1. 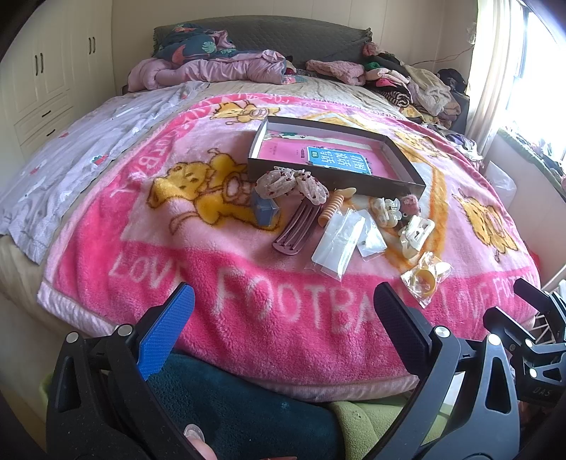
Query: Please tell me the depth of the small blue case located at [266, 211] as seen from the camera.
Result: about 25.4cm
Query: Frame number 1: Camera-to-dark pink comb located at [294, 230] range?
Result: about 26.5cm
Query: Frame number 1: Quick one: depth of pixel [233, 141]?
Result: about 42.3cm
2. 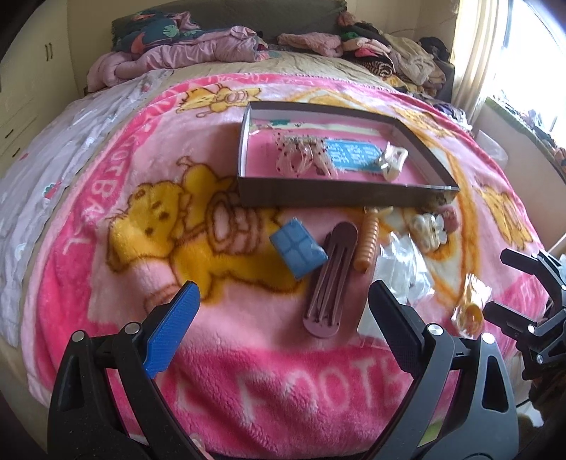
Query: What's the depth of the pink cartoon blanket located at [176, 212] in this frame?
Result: about 21.3cm
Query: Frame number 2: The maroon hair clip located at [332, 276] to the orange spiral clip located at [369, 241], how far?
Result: about 5.1cm
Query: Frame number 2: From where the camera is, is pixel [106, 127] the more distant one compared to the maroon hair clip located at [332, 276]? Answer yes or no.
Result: yes
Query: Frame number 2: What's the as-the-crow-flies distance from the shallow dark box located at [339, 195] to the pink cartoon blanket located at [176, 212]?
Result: about 17.4cm
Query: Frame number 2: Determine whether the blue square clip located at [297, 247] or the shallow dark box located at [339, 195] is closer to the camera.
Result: the blue square clip
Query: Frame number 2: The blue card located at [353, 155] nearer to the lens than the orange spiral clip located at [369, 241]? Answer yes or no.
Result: no
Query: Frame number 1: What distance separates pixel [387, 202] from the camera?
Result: about 29.6cm
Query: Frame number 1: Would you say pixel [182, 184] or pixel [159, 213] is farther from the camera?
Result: pixel [182, 184]
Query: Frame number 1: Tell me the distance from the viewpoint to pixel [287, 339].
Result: about 18.9cm
